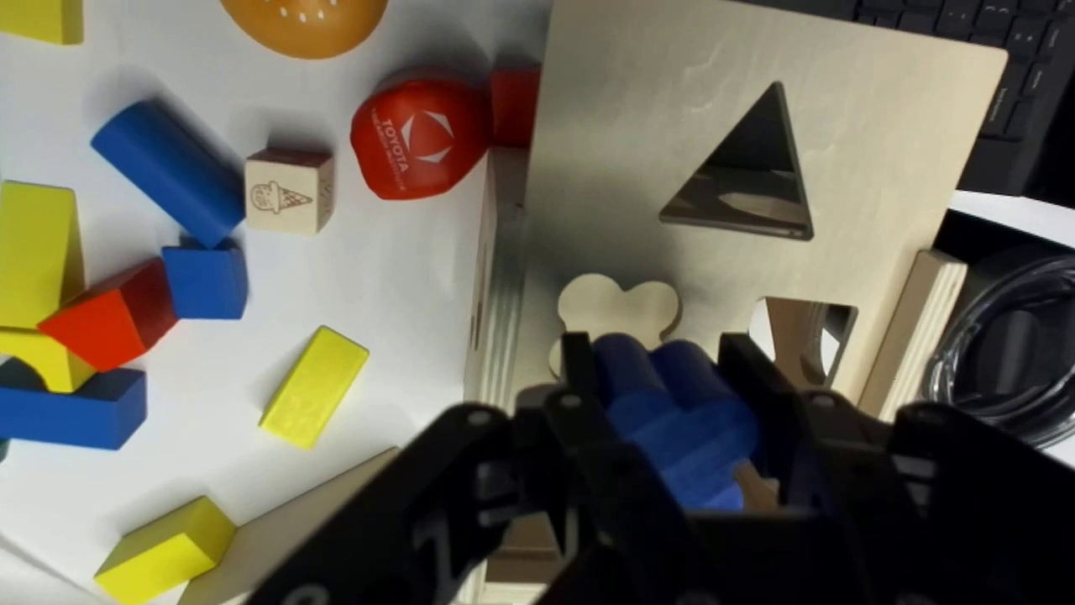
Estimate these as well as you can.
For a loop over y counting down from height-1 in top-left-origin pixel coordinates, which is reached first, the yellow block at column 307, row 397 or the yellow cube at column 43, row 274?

The yellow block.

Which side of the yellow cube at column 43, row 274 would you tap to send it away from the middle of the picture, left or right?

Right.

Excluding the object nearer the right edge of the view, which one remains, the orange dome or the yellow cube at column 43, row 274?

The yellow cube.

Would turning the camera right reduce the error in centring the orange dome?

No.

